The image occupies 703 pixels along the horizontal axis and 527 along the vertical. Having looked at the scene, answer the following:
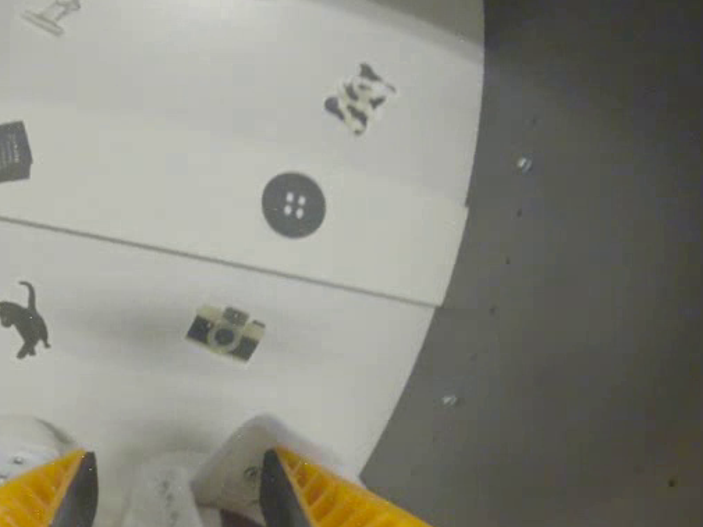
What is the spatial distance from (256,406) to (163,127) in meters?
0.197

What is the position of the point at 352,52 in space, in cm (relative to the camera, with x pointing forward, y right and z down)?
(25.8, 1.3, -14.8)

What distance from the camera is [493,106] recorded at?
281 millimetres

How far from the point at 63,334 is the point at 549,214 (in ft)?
0.909

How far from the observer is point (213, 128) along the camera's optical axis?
0.232 m

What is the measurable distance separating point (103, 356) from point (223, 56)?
21.3cm

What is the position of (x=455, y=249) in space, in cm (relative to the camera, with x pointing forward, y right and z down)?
(29.2, 6.9, -1.1)

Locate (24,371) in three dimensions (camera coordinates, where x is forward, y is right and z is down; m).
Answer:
(0.211, -0.189, 0.075)

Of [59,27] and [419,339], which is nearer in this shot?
[59,27]

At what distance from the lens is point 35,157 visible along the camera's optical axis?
0.196 metres

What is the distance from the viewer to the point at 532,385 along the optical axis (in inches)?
7.95

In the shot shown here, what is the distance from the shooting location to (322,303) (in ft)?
0.874

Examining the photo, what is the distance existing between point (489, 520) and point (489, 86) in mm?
291

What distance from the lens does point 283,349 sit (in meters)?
0.263

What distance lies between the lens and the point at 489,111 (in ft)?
0.936

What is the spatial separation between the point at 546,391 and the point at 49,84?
12.19 inches

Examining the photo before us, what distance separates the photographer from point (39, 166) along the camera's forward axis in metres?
0.198

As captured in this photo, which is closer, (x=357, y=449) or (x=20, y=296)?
(x=20, y=296)

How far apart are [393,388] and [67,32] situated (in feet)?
1.061

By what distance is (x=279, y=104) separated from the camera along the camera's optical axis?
24.4 centimetres

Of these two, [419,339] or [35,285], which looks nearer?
[35,285]
